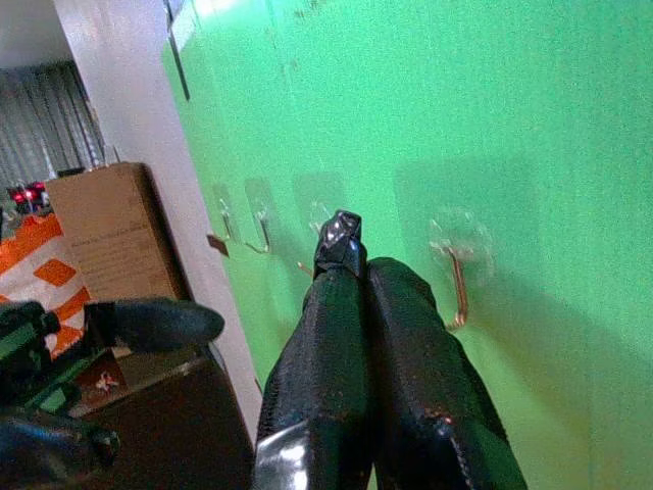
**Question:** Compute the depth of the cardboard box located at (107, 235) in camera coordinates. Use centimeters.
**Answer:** 83.6 cm.

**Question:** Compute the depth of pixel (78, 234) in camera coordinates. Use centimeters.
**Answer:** 82.4 cm.

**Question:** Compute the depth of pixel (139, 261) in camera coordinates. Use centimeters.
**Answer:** 85.7 cm.

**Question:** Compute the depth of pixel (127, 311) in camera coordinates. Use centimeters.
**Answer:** 21.8 cm.

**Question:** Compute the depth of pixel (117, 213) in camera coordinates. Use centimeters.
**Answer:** 83.3 cm.

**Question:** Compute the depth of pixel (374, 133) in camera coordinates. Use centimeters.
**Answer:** 14.8 cm.

